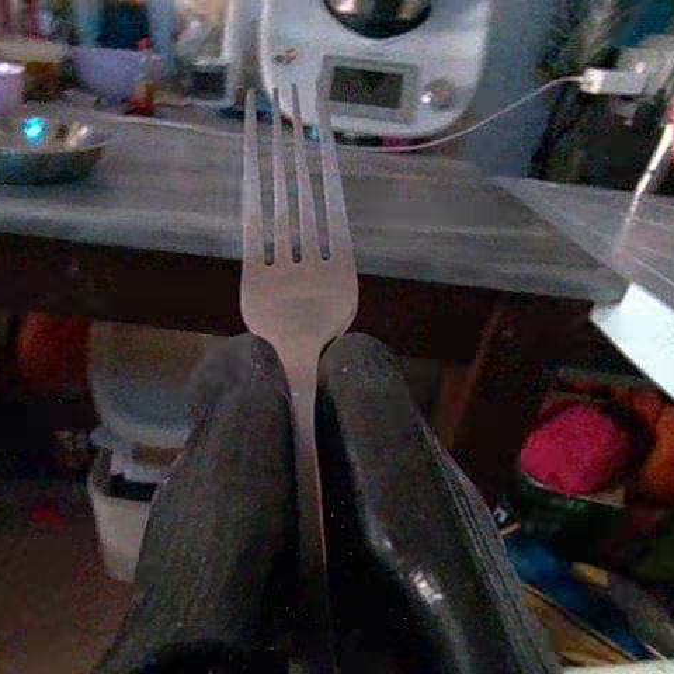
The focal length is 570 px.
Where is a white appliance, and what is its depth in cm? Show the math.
Location: (406, 84)
Edge pixels: (260, 68), (483, 68)
Span in the image = 483 - 260 = 223 px
True span ≈ 27.2 cm
Distance from the camera = focal length × true span / span in the image = 570 × 27.2 / 223 = 69.5 cm
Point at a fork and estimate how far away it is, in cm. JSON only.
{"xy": [299, 302], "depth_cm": 10.6}
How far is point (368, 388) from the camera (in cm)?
7.5
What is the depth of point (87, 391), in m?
0.971
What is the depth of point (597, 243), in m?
0.453
